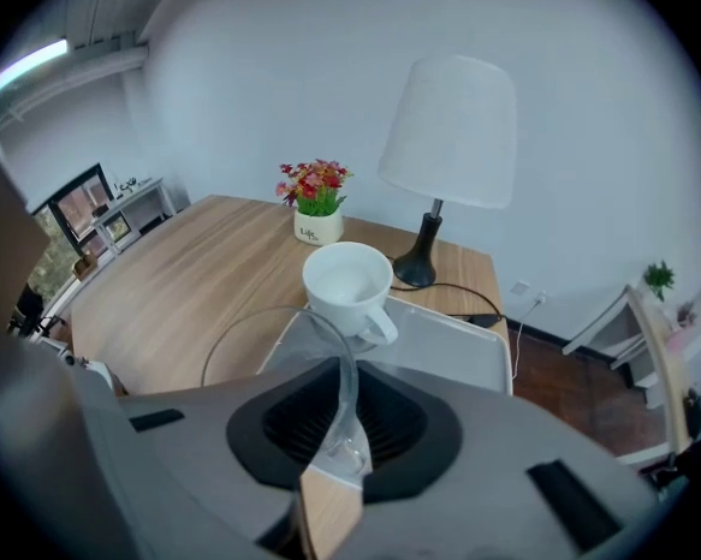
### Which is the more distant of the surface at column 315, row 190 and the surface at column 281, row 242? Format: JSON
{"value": "surface at column 281, row 242"}

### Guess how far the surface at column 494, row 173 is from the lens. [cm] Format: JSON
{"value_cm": 14.3}

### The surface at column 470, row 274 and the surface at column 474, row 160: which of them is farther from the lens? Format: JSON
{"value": "surface at column 470, row 274"}

